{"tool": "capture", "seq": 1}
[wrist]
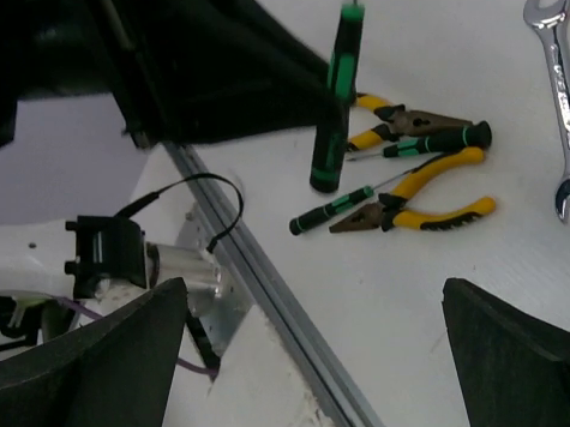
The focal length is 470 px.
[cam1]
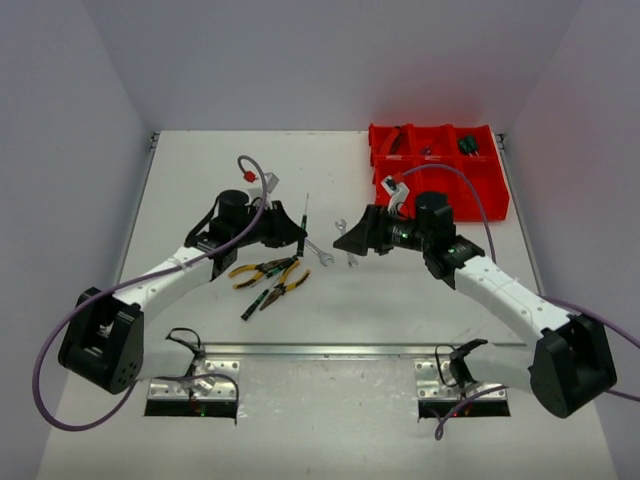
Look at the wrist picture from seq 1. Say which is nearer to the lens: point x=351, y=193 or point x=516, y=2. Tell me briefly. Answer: It looks like point x=516, y=2 is nearer.
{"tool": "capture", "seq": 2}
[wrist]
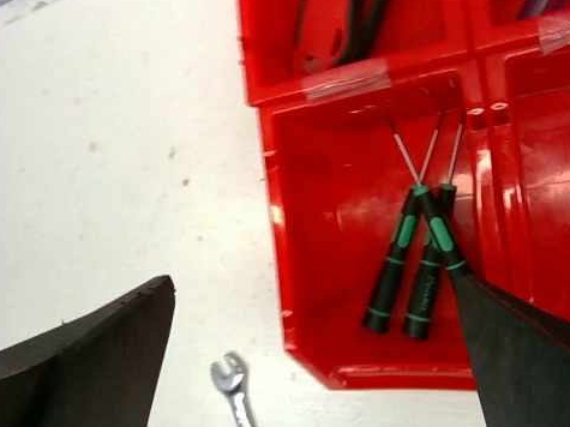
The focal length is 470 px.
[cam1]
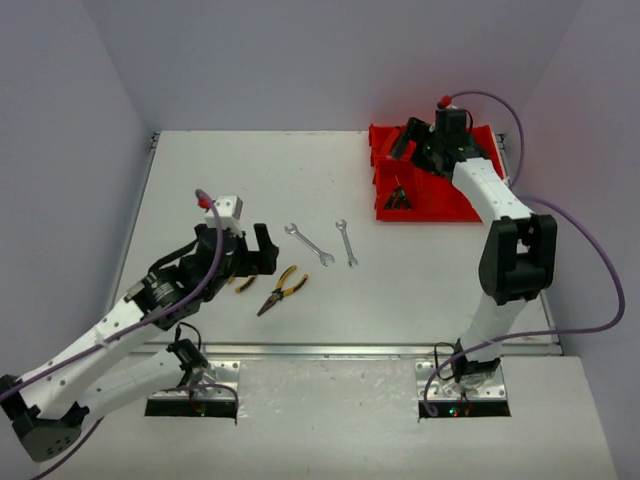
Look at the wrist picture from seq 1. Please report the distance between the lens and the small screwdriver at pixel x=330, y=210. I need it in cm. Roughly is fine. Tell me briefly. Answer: Depth: 43 centimeters.
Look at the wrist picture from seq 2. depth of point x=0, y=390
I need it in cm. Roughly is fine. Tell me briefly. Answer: I'd say 7 centimeters.
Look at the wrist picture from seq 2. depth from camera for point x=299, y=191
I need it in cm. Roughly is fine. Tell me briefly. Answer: The depth is 28 centimeters.
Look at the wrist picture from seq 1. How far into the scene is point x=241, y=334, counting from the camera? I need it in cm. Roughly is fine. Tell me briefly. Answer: Around 52 centimeters.
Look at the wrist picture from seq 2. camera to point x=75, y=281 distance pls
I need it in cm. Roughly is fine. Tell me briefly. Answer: Estimated at 45 centimeters.
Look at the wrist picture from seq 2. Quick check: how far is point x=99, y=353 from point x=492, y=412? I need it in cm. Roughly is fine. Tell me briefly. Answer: Roughly 10 centimeters in a straight line.
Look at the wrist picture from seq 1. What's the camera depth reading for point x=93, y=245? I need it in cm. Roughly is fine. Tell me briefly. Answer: The camera is 47 centimeters from point x=93, y=245.
